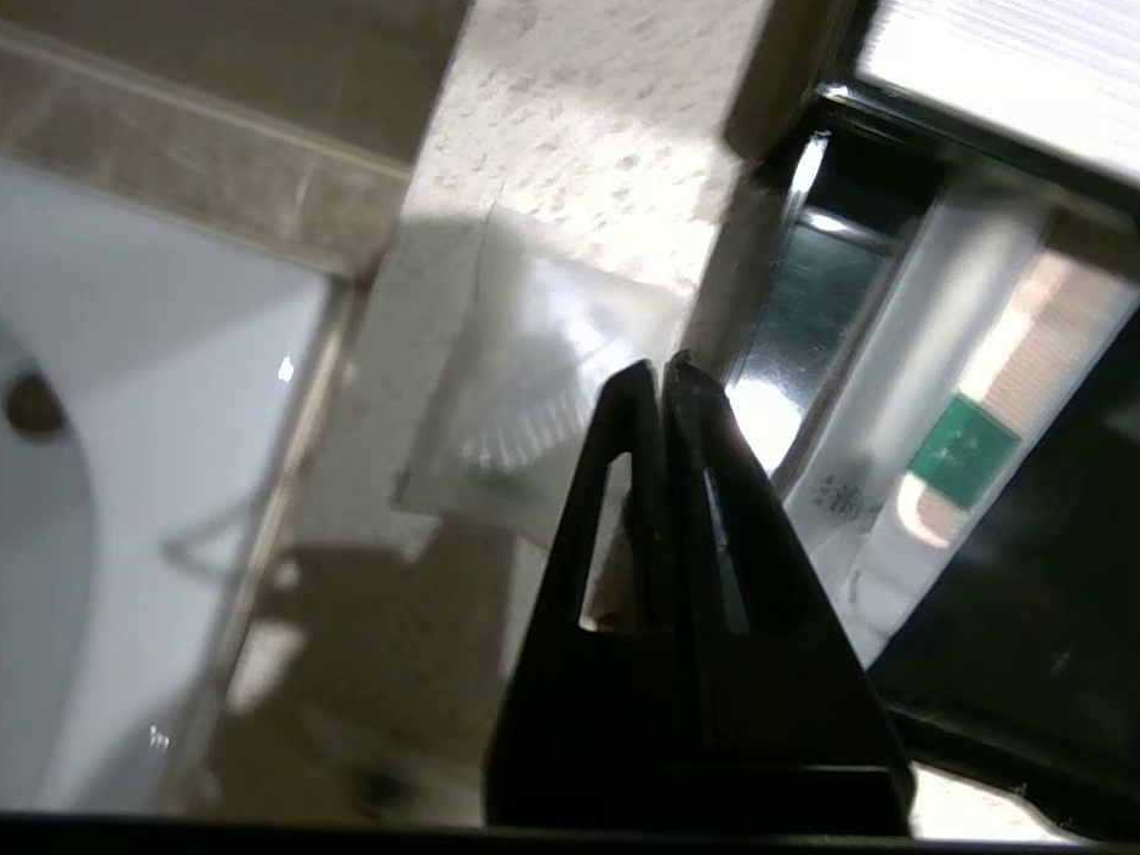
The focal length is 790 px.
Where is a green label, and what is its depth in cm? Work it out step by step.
Pixel: (968, 444)
Edge pixels: (936, 490), (990, 414)
Span in the image = sqrt((990 - 936)^2 + (490 - 414)^2) = 93 px
True span: about 2.9 cm
Distance = focal length * true span / span in the image = 790 * 2.9 / 93 = 24.6 cm
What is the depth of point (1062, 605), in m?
0.248
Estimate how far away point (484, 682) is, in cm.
25.5
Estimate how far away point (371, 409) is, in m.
0.258
